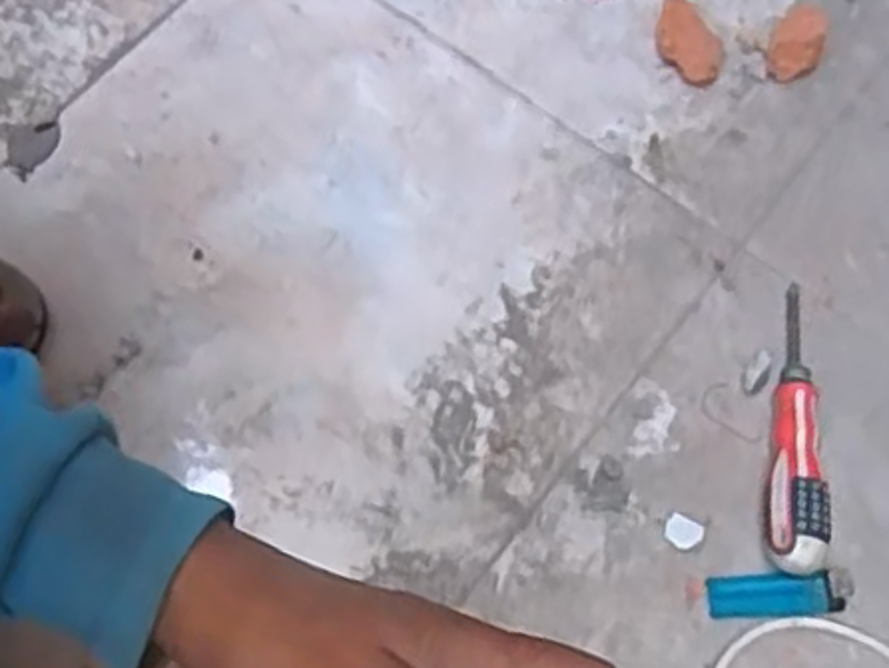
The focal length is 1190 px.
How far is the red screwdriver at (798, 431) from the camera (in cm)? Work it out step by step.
Edges: (798, 287), (796, 576)
Physical size parallel to the image plane: about 16.7 cm
Size in pixels = sqrt((798 - 796)^2 + (576 - 287)^2) = 289 px
Distance from the camera = focal length * physical size / size in pixels = 1190 * 16.7 / 289 = 68.8 cm
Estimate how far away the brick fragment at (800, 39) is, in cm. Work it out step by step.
Edges: (796, 5), (796, 80)
Physical size parallel to the image plane: about 5.0 cm
Size in pixels = 80 - 5 = 75 px
Distance from the camera = focal length * physical size / size in pixels = 1190 * 5.0 / 75 = 79.3 cm
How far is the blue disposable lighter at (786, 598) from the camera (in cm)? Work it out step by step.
Edges: (704, 599), (852, 591)
Physical size parallel to the image plane: about 8.3 cm
Size in pixels = sqrt((852 - 704)^2 + (599 - 591)^2) = 148 px
Distance from the camera = focal length * physical size / size in pixels = 1190 * 8.3 / 148 = 66.7 cm
